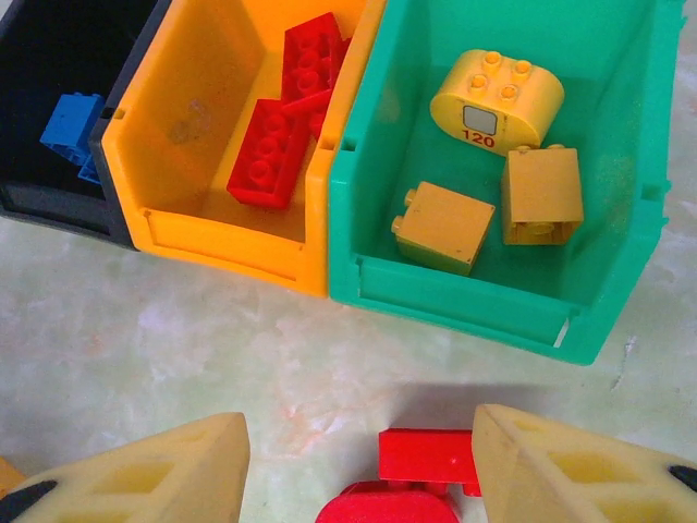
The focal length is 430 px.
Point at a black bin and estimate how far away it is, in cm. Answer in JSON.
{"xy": [33, 196], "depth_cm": 25.9}
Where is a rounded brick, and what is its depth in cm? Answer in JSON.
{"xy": [496, 104], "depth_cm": 21.1}
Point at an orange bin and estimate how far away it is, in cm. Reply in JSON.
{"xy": [219, 233], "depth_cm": 21.8}
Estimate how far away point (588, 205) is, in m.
0.20
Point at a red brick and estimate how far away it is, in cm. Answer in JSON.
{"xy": [425, 451], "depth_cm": 17.9}
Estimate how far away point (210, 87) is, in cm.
25.8
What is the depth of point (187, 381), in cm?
24.5
